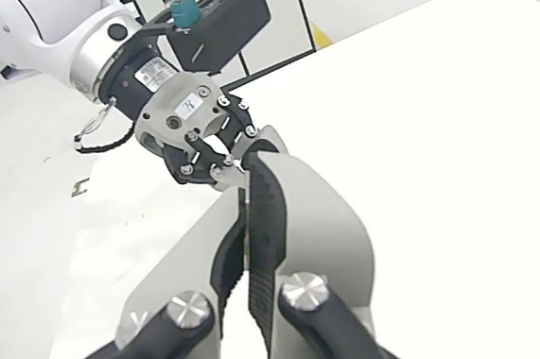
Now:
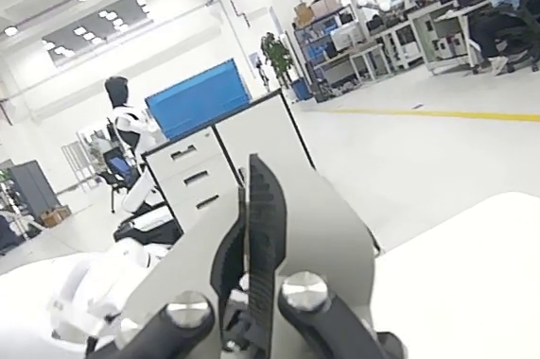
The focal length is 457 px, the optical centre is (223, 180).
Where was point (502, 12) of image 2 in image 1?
out of view
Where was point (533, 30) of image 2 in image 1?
out of view
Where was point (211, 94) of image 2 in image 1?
out of view
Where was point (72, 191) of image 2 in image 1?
out of view
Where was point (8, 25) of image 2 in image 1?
out of view
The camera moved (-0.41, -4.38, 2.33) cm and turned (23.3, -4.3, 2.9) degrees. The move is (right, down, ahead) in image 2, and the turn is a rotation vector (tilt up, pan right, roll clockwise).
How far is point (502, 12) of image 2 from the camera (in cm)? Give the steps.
Match in image 1: out of view, so can't triangulate
Depth ≈ 423.5 cm
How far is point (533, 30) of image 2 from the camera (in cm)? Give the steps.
Match in image 1: out of view, so can't triangulate
Depth ≈ 417.2 cm
